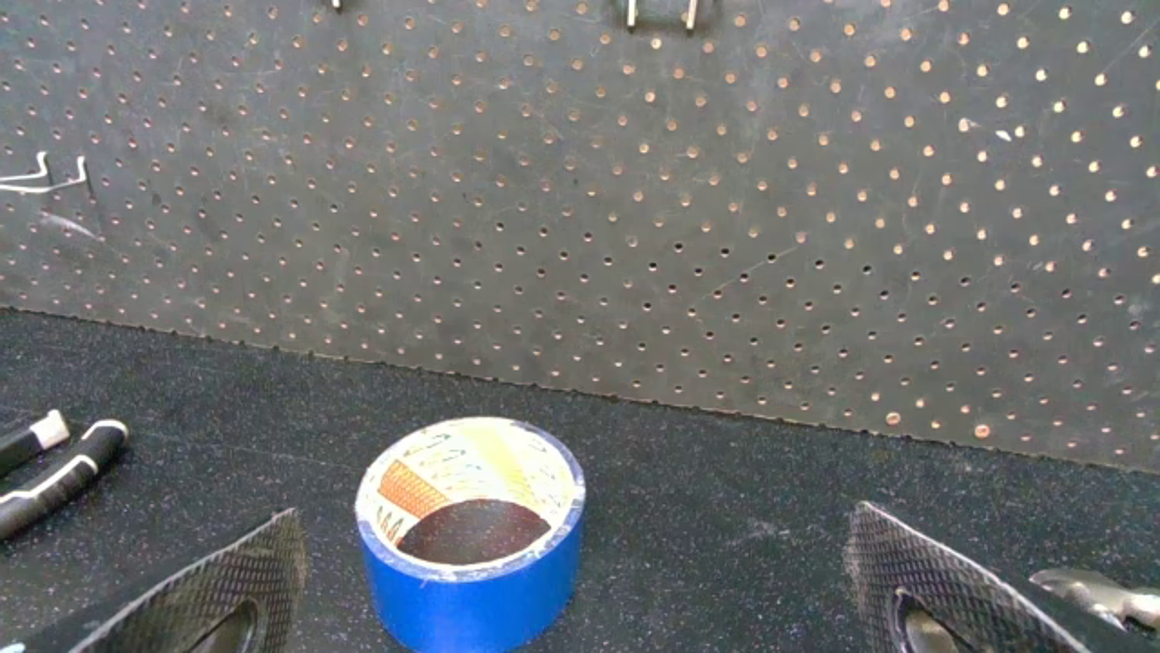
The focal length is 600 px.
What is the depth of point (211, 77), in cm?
33.8
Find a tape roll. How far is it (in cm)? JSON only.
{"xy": [468, 505], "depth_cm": 29.1}
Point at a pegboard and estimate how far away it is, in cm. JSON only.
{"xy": [791, 214], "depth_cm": 30.6}
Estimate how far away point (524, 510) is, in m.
0.291
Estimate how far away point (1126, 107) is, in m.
0.267
